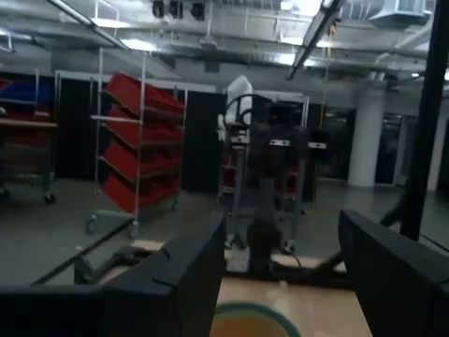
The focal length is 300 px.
Q: Left or right of the gripper: the yellow bowl at (242, 319)? Tell me briefly.
A: Left, no doubt.
Q: Is the gripper going to be short of the yellow bowl at (242, 319) even after moving 4.5 inches in the direction it points?
A: Yep.
Q: Up or down, and how much, to bring the fingers in line with the yellow bowl at (242, 319) in the wrist camera picture? Tell me briefly.
A: 11.9 inches down in the tool frame.
